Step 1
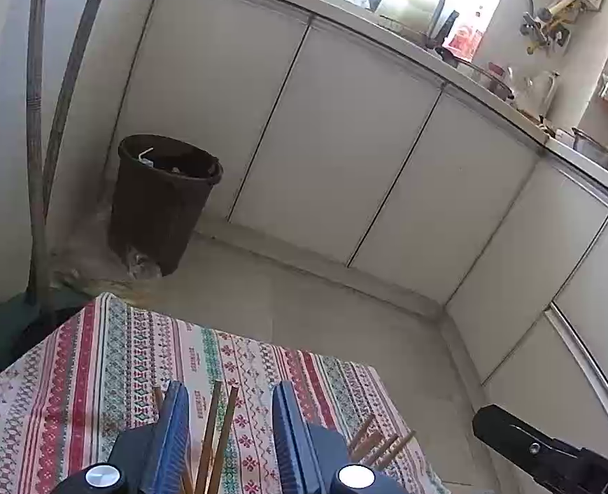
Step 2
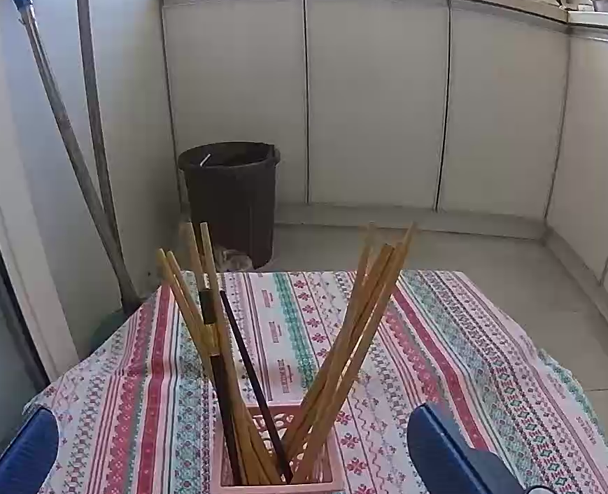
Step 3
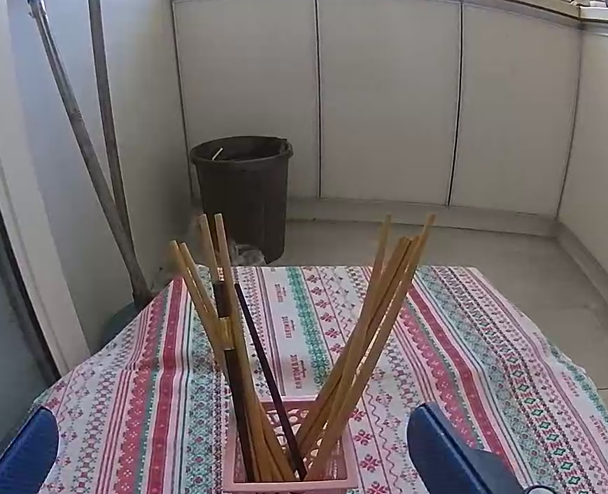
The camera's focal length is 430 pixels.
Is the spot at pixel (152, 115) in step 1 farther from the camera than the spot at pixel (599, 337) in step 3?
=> yep
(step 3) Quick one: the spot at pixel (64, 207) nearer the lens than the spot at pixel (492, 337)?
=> nope
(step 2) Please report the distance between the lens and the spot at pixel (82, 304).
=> 0.696 meters
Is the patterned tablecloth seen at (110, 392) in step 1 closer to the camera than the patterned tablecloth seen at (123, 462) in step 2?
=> nope
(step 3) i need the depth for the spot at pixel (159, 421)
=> 0.367 meters
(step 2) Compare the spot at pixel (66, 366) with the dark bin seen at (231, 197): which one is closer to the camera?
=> the spot at pixel (66, 366)
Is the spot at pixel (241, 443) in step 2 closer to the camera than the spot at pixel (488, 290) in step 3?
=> yep
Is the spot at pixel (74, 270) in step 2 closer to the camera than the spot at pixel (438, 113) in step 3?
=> yep
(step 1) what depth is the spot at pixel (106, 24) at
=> 0.726 meters
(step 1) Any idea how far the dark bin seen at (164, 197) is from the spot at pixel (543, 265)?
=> 1.001 meters
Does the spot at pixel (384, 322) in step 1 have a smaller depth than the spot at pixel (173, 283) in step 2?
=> nope
